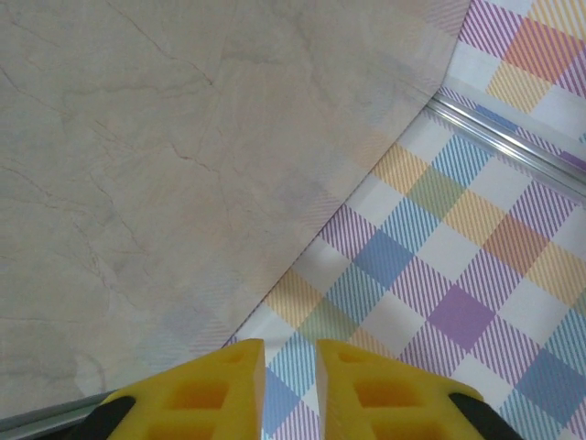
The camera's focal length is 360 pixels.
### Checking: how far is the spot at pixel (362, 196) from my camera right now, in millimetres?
759 mm

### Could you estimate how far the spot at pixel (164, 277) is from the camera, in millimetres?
328 mm

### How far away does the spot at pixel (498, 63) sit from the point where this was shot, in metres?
0.599 m

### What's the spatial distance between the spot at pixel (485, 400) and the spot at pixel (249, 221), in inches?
21.4 in

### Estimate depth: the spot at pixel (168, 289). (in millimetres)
347 mm

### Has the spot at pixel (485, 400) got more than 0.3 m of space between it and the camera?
yes

